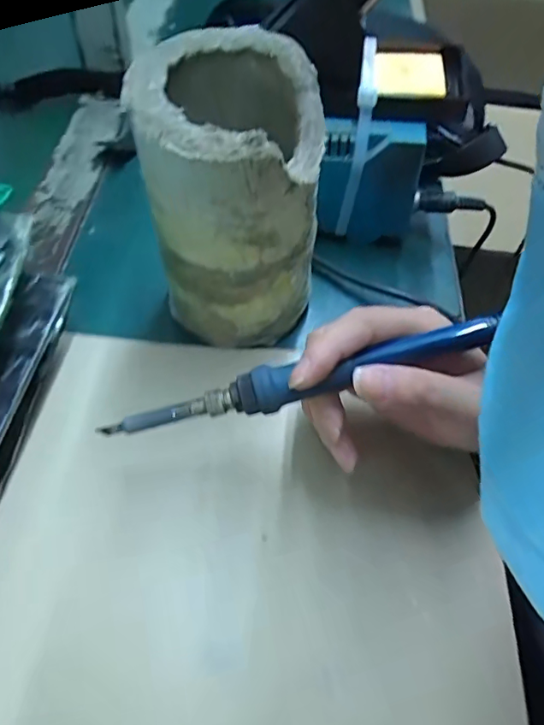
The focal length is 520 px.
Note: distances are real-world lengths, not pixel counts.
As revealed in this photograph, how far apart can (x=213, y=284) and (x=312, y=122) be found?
0.100 metres

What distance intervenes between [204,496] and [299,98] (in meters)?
0.217

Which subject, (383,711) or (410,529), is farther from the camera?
(410,529)

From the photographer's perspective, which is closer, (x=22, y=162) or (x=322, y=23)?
(x=322, y=23)

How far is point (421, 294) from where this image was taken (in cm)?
38.8

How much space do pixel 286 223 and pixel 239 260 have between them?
3.1cm

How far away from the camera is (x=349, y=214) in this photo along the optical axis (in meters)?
0.391

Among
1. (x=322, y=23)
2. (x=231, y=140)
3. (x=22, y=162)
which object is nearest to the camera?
(x=231, y=140)

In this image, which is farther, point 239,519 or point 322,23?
point 322,23

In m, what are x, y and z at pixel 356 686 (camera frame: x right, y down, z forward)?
(0.039, 0.151, 0.243)

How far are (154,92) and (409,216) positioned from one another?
0.221m

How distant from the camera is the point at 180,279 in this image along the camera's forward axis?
12.25 inches

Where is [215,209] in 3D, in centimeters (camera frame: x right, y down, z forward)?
(-2.7, -7.3, 24.8)

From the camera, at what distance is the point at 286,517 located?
0.284 meters

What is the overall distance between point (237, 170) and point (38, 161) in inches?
16.29

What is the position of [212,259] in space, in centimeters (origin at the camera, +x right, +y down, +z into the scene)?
(-3.2, -5.5, 28.1)

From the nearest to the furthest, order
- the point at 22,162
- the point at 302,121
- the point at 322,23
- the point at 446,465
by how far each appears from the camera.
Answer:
the point at 302,121 < the point at 446,465 < the point at 322,23 < the point at 22,162

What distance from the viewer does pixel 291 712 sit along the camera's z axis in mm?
238

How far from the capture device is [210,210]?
0.250 m

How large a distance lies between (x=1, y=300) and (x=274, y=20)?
0.869ft

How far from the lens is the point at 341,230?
0.405m

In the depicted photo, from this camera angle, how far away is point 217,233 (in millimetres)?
263

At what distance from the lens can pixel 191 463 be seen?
300 millimetres
